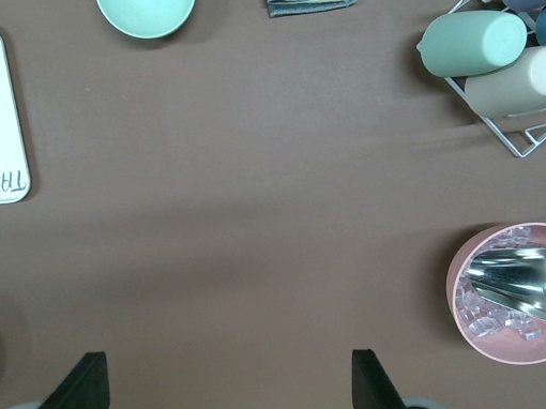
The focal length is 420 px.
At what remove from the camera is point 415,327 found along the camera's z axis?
65.8 centimetres

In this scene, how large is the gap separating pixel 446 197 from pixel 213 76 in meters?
0.389

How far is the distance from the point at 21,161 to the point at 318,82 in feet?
1.519

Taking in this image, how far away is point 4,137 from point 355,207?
543mm

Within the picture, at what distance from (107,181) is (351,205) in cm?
37.3

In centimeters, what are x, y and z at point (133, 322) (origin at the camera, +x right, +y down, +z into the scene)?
(-22.6, 19.1, 66.0)

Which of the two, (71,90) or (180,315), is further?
(180,315)

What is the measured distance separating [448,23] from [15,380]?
0.841m

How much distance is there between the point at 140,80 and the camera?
0.601 meters

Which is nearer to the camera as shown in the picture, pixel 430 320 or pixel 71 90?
pixel 71 90

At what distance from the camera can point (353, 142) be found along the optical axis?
615mm

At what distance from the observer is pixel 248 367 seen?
671 millimetres

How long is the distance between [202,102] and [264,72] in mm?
100

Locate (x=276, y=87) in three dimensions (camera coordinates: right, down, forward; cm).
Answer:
(0.5, -17.0, 60.2)

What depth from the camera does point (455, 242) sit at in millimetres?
637

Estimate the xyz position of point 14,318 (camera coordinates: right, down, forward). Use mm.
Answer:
(-425, 188, 660)

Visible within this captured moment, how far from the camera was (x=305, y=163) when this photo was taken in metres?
0.619

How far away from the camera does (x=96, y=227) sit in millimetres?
636

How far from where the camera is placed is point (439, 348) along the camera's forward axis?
0.664m

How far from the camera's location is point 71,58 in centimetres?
59.6
